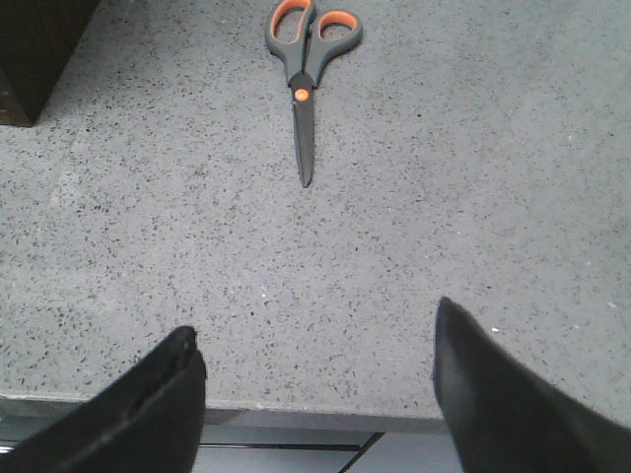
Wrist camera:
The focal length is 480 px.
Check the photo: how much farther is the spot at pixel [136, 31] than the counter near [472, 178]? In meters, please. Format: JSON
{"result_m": 0.054}

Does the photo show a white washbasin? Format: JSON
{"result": false}

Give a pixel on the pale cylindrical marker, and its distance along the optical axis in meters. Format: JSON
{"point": null, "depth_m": null}

